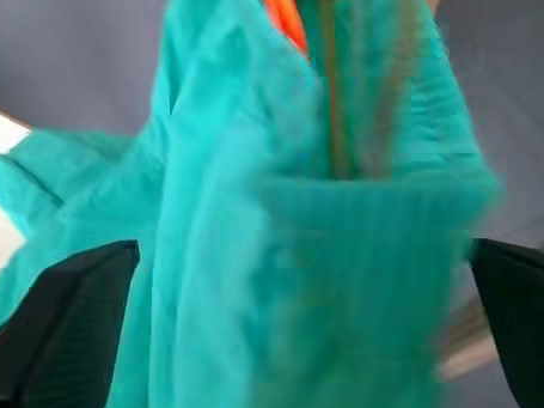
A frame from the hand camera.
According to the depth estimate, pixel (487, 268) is 3.5 inches from the camera.
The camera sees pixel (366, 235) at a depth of 3.3 inches.
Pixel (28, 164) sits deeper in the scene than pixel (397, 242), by 6.8 inches.
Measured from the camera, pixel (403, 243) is 3.3 inches away.
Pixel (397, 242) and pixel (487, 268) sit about 0.8 inches from each other.
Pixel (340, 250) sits 3.3 inches from the camera.
